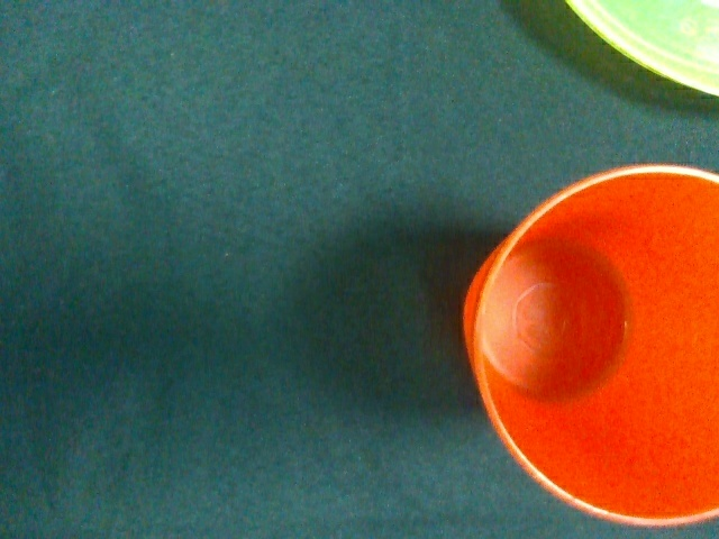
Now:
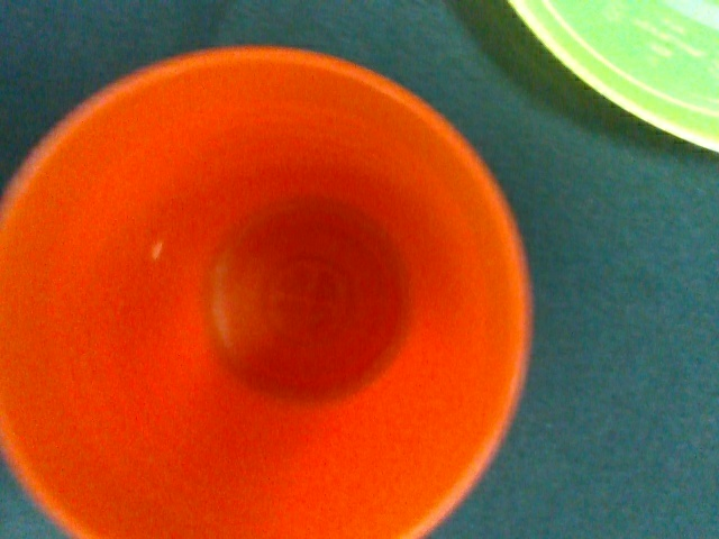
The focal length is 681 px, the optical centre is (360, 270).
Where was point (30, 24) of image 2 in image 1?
[259, 196]
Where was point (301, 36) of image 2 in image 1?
[462, 130]
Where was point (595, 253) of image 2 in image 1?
out of view
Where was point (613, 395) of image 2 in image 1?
out of view
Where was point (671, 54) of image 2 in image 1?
out of view
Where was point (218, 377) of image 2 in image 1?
[512, 402]
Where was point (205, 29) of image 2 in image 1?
[389, 152]
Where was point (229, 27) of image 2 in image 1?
[406, 143]
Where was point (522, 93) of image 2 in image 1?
[642, 110]
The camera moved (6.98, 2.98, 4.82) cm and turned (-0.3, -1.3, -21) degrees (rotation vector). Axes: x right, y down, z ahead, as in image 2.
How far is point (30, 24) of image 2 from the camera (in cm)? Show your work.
In image 1: (259, 196)
Lens distortion: small
With the camera's turn undone = (259, 196) rotated by (0.3, 1.3, 21) degrees = (308, 164)
Parallax in x = 308 − 30 = 278 px
Pixels from centre = 308 − 360 = -52 px
Depth = (focal length × move right − pixels from centre × move ahead) / parallax = (681 × 6.98 − (-52) × 4.82) / 278 = (4753.38 − (-250.64)) / 278 = 5004.02 / 278 = 18.0 cm
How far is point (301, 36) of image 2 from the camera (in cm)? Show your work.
In image 1: (462, 130)
Lens distortion: small
With the camera's turn undone = (462, 130) rotated by (0.3, 1.3, 21) degrees = (522, 175)
Parallax in x = 522 − 301 = 221 px
Pixels from centre = 522 − 360 = 162 px
Depth = (focal length × move right − pixels from centre × move ahead) / parallax = (681 × 6.98 − 162 × 4.82) / 221 = (4753.38 − 780.84) / 221 = 3972.54 / 221 = 18.0 cm
